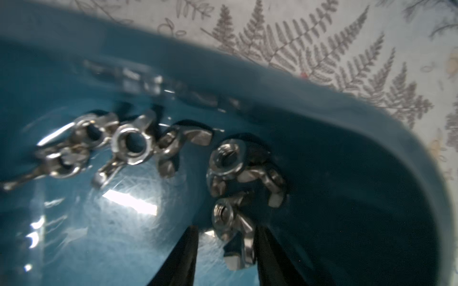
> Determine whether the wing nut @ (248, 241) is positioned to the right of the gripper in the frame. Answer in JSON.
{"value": true}
